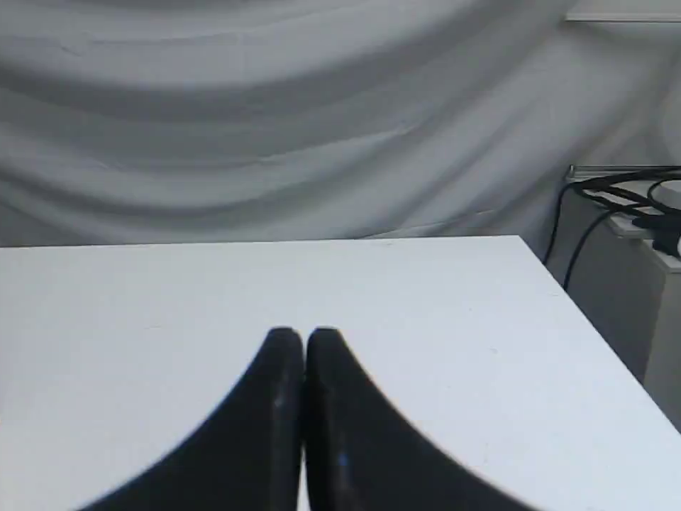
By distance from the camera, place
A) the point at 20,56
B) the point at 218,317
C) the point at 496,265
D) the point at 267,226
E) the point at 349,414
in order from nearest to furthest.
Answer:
the point at 349,414 → the point at 218,317 → the point at 496,265 → the point at 20,56 → the point at 267,226

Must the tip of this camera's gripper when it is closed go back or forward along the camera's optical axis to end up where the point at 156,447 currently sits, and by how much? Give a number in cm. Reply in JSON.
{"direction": "forward", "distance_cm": 28.8}

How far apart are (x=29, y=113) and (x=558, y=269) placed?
102.5 centimetres

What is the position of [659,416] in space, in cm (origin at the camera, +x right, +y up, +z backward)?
(21.1, -10.6, -45.1)

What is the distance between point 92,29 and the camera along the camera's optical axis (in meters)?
1.052

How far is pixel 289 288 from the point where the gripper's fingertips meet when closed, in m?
0.478

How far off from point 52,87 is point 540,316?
0.932m

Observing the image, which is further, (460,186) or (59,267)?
(460,186)

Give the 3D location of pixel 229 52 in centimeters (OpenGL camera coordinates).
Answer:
(-18.8, 34.4, -106.7)

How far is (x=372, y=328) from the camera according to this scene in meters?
0.538

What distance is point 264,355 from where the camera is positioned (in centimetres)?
10.4

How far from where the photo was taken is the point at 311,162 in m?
1.183

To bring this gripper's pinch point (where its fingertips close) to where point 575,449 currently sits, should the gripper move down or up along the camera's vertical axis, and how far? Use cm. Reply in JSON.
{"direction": "down", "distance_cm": 9.7}

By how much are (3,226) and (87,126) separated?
0.953 ft

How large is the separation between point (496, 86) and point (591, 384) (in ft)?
2.549

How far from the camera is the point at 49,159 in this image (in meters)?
1.175

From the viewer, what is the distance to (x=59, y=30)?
1.053m

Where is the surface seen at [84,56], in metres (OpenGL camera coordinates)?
(-0.439, 0.342, -1.074)

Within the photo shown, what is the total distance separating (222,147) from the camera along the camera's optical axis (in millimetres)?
1167

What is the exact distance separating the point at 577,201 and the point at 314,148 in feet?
1.579

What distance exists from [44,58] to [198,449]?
1.174m

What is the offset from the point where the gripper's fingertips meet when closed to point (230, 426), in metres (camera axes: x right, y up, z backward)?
(-0.007, 0.002, 0.042)

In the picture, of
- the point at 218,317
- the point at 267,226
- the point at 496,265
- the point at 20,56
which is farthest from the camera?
the point at 267,226

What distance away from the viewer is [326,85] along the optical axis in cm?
110.2

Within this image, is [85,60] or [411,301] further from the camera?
[85,60]

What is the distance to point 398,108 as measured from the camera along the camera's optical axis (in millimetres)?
1137

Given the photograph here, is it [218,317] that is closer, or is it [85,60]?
[218,317]
